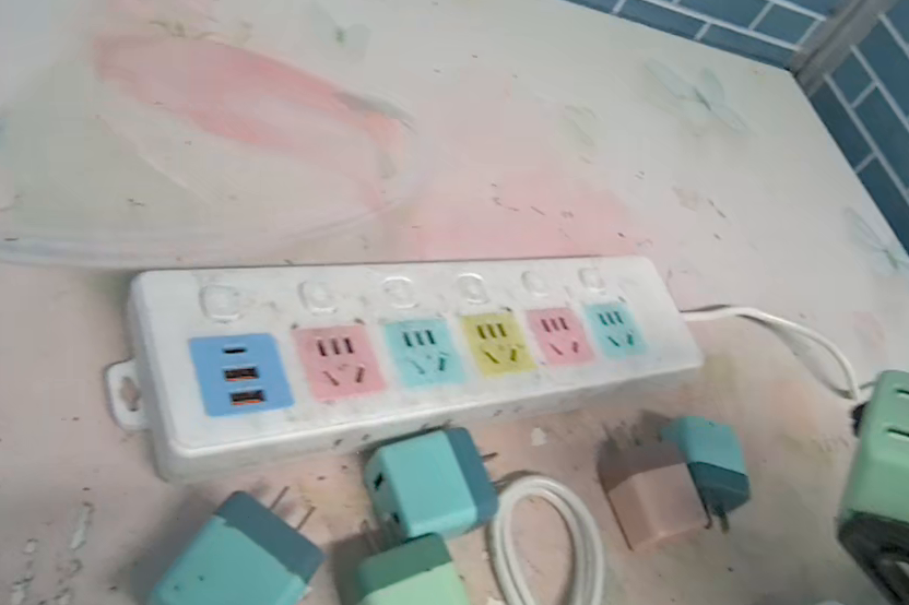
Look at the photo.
Question: Were the white power strip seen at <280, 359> exchanged with an item placed at the very middle of the picture, in which direction, left or right, would the item be carried?
A: left B: right
Answer: A

Question: With x increasing toward the image's left edge, which of the white power strip or the pale blue rounded socket block seen at <425, 477> has the larger x?
A: the pale blue rounded socket block B: the white power strip
Answer: B

Question: If motion from the pale blue rounded socket block seen at <425, 477>'s position to the teal plug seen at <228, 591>'s position continued one more equal step, would it end up to the right or left of the teal plug?
A: left B: right
Answer: A

Question: Rotate this image 180 degrees: would the white power strip then appear lower than the pale blue rounded socket block seen at <425, 477>?
A: yes B: no
Answer: A

